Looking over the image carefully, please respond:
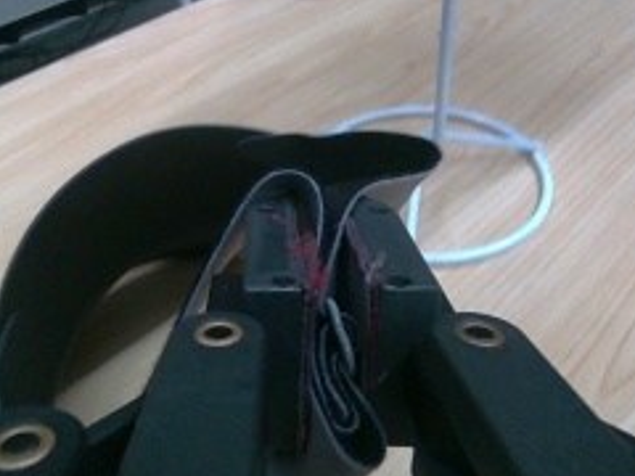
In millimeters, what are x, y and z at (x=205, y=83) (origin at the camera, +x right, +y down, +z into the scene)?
(-87, -119, 434)

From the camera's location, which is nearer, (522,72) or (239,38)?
(522,72)

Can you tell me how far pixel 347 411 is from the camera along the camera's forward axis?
8.5 centimetres

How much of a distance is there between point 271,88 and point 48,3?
4.951 feet

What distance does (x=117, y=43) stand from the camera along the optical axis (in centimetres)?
50.2

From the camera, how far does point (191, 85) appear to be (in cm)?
43.3

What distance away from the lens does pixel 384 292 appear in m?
0.081

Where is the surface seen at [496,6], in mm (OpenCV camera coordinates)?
(148, -193, 490)

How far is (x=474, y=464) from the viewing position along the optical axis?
0.209 feet

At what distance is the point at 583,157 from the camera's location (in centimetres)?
33.7

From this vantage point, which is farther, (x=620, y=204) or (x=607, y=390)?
(x=620, y=204)

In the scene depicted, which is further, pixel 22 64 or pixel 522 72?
pixel 22 64

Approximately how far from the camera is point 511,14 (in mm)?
476

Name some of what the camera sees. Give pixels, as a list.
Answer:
- grey strap (316,308)
- dark brim (109,218)

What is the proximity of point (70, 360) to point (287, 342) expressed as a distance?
21.0 centimetres

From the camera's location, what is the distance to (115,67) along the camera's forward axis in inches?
18.40
